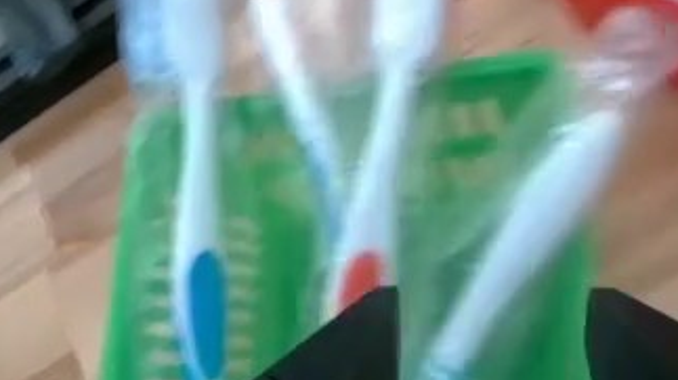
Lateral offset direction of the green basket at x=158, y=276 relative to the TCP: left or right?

Measured against the claw, the green basket at x=158, y=276 lies left.

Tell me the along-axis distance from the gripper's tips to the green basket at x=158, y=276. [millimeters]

Moving straight along its axis, the tool tip reaches the level of the green basket at x=158, y=276 after 50 millimetres.

